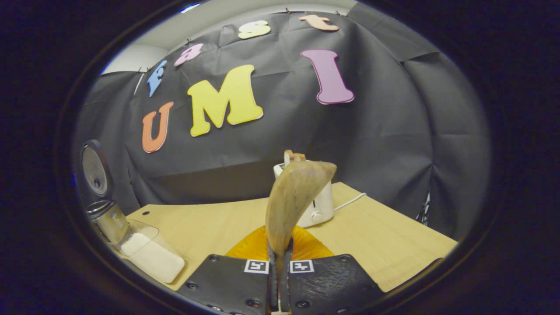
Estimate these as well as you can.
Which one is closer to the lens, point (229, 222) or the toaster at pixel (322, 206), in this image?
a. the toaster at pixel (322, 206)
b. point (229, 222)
a

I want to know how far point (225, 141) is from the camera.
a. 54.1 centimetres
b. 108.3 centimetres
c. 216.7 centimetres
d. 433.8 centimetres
a

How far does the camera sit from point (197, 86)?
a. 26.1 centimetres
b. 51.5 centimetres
b

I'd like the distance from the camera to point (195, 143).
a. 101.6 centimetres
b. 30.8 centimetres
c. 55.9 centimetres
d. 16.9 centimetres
c

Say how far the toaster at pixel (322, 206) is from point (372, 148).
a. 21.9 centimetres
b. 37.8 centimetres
b

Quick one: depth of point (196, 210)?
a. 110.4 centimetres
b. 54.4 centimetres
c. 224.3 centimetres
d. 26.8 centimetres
b

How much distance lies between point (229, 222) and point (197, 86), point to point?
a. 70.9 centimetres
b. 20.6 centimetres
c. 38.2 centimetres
a

